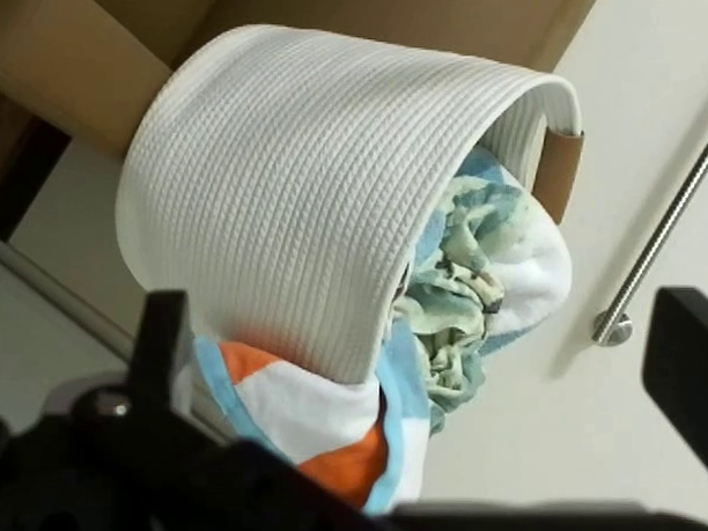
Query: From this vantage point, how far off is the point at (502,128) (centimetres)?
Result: Somewhere near 86.9 centimetres.
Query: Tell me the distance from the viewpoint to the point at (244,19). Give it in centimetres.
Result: About 110.0 centimetres from the camera.
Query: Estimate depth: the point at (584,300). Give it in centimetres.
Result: Approximately 120.8 centimetres.
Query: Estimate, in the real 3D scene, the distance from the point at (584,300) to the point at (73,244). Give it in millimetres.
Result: ~823 millimetres
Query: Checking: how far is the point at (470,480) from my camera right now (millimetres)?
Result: 1206 millimetres from the camera.
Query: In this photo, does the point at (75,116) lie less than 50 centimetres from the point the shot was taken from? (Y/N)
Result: N
